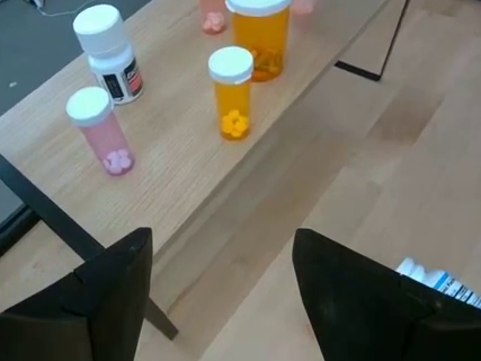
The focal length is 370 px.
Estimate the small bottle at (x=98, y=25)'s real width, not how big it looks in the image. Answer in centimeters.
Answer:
approx. 3.2 cm
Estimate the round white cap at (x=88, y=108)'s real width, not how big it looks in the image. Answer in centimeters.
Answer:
approx. 2.7 cm
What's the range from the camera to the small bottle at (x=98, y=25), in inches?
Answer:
approx. 9.7 in
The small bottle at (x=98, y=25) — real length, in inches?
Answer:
approx. 2.8 in
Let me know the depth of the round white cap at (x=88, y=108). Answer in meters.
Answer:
approx. 0.219 m
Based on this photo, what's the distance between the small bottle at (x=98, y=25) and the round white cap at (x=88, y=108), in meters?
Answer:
approx. 0.068 m
